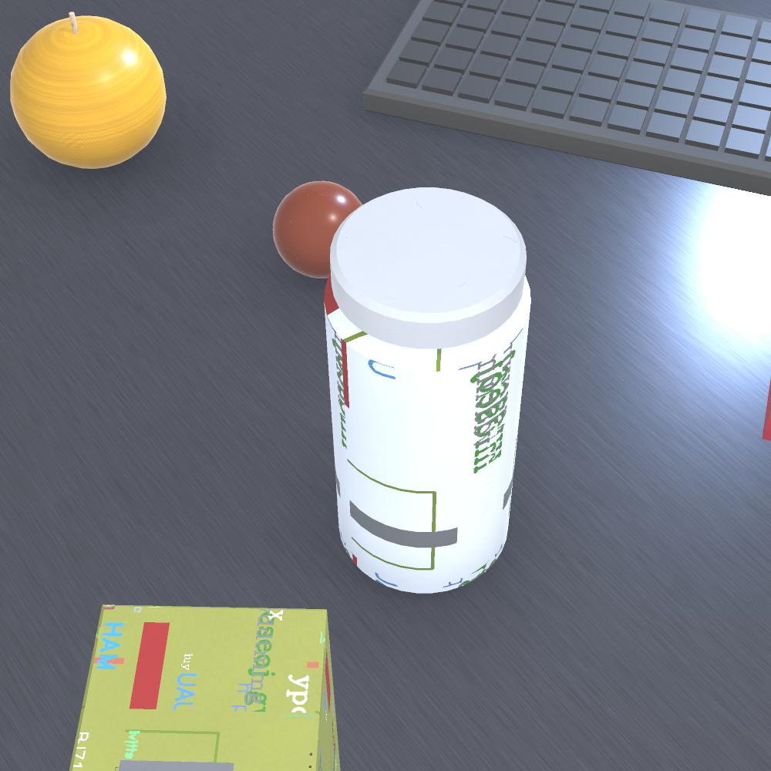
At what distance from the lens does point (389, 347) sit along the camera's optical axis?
39.1 cm

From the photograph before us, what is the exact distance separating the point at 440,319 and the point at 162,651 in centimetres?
14.7

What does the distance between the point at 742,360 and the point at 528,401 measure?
0.10 m

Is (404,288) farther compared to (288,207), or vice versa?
(288,207)

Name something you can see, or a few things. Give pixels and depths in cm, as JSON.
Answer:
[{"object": "jar", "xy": [425, 384], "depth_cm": 39.4}]

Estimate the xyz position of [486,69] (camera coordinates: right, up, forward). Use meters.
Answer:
(0.051, 0.161, 0.672)

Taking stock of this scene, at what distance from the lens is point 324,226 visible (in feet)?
1.86

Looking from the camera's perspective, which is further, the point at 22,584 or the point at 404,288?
the point at 22,584

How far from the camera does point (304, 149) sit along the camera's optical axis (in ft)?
2.16

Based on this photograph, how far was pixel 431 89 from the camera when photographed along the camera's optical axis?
2.179 ft

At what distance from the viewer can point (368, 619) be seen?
0.48 meters

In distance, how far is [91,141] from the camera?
613mm

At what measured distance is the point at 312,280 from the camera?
597 millimetres

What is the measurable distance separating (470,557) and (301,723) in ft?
0.73

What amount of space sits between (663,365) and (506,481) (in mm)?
134

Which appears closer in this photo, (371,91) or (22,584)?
(22,584)

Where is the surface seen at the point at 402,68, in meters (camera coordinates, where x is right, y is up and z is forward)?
(0.009, 0.161, 0.674)

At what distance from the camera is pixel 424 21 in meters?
0.70
